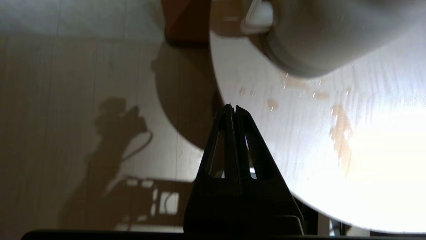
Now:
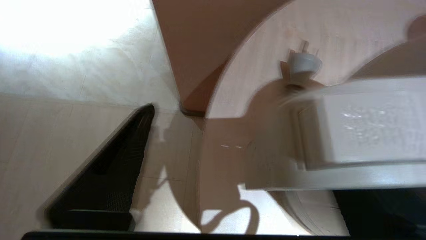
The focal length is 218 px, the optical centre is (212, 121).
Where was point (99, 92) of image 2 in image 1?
[79, 25]
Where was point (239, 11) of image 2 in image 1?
out of view
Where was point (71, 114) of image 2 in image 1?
[54, 49]
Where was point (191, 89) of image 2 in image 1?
[177, 14]
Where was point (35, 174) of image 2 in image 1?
[31, 110]
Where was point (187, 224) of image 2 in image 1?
[182, 142]
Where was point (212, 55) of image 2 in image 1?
out of view
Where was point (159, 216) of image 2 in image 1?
[156, 138]
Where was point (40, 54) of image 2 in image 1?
out of view
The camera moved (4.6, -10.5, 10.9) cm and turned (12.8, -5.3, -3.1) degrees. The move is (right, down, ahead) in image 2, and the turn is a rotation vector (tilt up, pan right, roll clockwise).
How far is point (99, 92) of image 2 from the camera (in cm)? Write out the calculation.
In image 1: (79, 25)
Lens distortion: small
With the camera's turn undone = (79, 25) rotated by (-12.8, 5.3, 3.1) degrees = (117, 76)
Parallax in x = 117 − 99 = 18 px
Pixels from centre = 117 − 212 = -95 px
Depth = (focal length × move right − pixels from centre × move ahead) ÷ parallax = (218 × 4.6 − (-95) × 10.9) ÷ 18 = (1002.8 − (-1035.5)) ÷ 18 = 2038.3 ÷ 18 = 113.2 cm
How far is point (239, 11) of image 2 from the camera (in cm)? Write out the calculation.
In image 1: out of view, so can't triangulate
Depth by eye ≈ 46.9 cm
